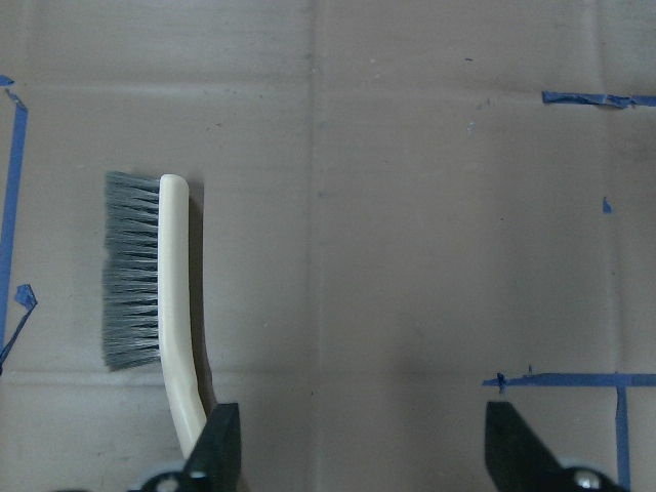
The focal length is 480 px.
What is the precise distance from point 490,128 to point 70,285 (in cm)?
36.5

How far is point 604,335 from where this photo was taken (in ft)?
1.258

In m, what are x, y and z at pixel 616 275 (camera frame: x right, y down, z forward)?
(0.236, 0.022, 0.391)

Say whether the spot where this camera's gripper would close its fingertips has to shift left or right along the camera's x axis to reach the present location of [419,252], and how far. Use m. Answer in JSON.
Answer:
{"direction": "right", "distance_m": 0.060}

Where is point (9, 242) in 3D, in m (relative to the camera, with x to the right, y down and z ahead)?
(-0.252, -0.004, 0.372)

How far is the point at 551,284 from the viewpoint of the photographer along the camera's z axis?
0.388 m

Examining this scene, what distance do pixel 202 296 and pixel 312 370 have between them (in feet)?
0.339

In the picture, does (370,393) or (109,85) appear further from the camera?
(109,85)

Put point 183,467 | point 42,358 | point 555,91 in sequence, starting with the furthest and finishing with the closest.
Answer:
point 555,91 → point 42,358 → point 183,467

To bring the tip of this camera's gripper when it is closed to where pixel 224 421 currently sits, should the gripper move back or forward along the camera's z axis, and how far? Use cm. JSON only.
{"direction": "back", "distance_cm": 2.5}

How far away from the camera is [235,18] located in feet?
1.338

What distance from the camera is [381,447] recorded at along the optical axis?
0.364 meters

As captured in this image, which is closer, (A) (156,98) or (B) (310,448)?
(B) (310,448)

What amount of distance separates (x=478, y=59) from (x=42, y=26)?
372 mm

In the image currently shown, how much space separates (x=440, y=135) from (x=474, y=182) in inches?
1.93

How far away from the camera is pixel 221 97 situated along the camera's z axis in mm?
397

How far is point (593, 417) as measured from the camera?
37.4 cm

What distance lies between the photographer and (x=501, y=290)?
0.385 metres

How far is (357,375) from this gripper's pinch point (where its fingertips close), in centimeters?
21.4

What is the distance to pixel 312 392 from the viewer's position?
36.7cm

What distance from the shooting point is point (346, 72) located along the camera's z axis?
1.330 ft

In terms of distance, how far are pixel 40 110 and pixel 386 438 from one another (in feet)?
1.257

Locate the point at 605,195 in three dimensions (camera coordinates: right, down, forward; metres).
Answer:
(0.232, -0.045, 0.401)

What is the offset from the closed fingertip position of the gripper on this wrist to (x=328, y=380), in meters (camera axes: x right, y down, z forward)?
(-0.014, 0.045, 0.208)

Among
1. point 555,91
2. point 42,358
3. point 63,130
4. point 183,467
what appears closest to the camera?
point 183,467

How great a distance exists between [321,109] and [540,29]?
210mm
